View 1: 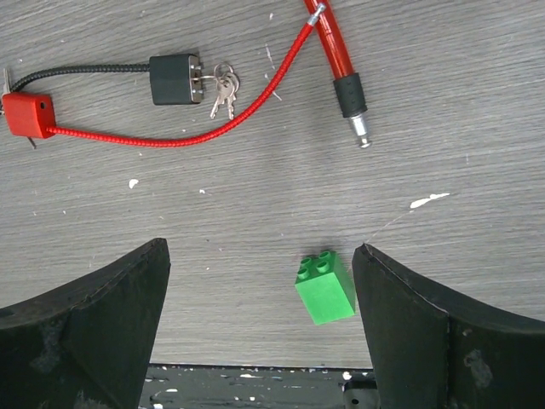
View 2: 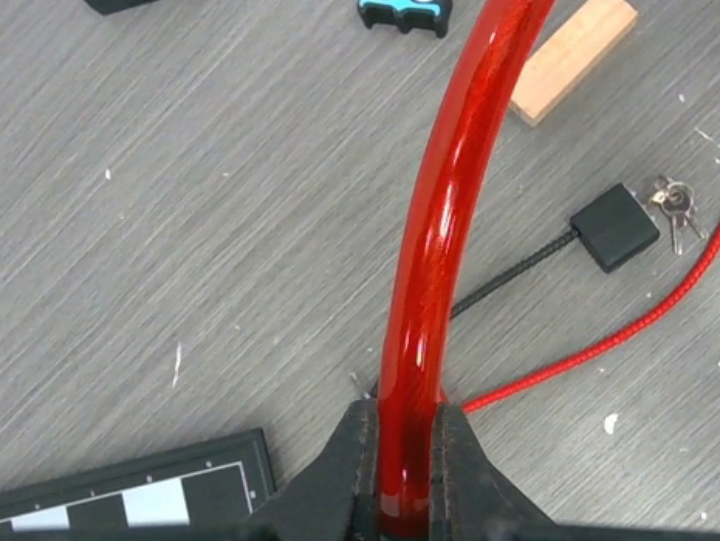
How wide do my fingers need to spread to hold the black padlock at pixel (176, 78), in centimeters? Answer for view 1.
Close to 3.5 cm.
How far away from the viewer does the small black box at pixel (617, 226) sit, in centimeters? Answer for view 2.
That's 32.7 cm.
